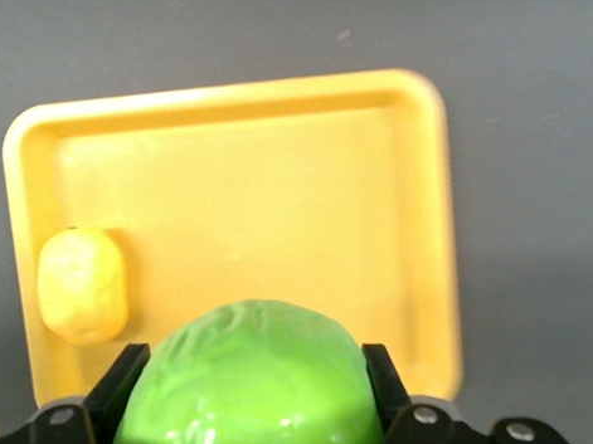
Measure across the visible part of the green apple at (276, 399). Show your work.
Actual size ≈ 6.0 cm
Endpoints: (129, 399), (374, 399)
Size in pixels = 374 − 129 = 245 px
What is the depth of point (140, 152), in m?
0.385
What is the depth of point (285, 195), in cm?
38.3
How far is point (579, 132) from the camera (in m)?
0.374
